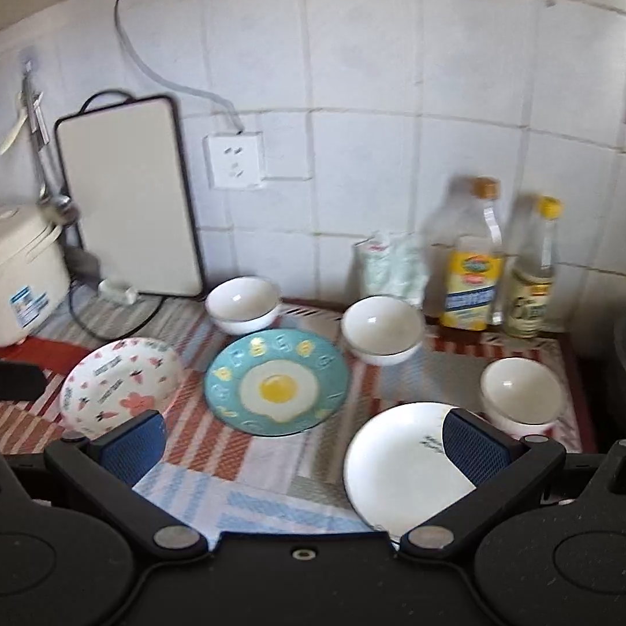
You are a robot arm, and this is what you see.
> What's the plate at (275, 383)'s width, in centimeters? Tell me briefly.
The estimated width of the plate at (275, 383) is 19.5 cm.
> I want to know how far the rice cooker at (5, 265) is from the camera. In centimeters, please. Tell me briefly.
The range from the camera to the rice cooker at (5, 265) is 61.8 cm.
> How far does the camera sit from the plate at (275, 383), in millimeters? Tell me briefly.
The camera sees the plate at (275, 383) at a depth of 603 mm.
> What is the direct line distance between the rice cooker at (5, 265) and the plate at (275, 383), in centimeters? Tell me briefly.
The Euclidean distance from the rice cooker at (5, 265) to the plate at (275, 383) measures 51.0 cm.
